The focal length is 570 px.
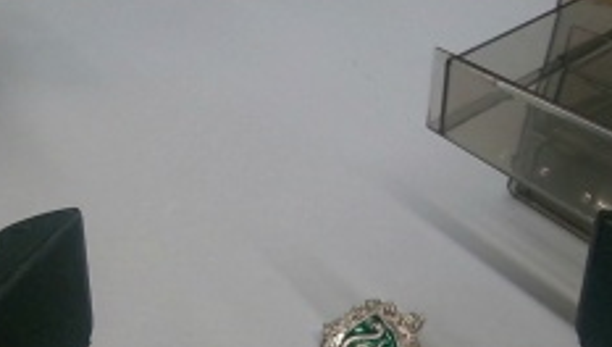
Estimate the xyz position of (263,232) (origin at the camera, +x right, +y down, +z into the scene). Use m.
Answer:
(-0.019, 0.027, 0.259)

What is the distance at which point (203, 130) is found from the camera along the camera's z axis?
12.85 inches

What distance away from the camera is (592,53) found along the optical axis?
0.711 feet

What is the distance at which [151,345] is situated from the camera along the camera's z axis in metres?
0.21

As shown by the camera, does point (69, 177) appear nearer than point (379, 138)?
Yes

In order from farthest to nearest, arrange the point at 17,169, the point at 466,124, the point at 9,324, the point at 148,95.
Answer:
the point at 148,95 → the point at 17,169 → the point at 466,124 → the point at 9,324

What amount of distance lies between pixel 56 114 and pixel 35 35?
5.03 inches

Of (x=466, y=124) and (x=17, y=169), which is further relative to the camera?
(x=17, y=169)

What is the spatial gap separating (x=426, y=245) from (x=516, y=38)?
0.10 meters

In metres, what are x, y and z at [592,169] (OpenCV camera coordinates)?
(0.076, -0.001, 0.156)

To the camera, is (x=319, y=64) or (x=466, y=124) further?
(x=319, y=64)

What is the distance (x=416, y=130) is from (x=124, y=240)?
0.17m

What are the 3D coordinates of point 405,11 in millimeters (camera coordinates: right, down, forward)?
(77, -126, 456)

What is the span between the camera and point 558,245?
0.25 m

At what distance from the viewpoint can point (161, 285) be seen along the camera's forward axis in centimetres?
23.3

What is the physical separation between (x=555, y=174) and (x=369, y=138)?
15.7 centimetres

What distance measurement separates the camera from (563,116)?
15.3cm

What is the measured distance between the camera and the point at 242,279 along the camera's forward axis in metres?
0.24

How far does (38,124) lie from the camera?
1.087 feet

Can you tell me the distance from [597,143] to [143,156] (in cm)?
22.5

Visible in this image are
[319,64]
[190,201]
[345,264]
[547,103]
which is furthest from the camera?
[319,64]

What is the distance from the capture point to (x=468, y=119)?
0.608 ft

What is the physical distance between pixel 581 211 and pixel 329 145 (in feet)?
0.54
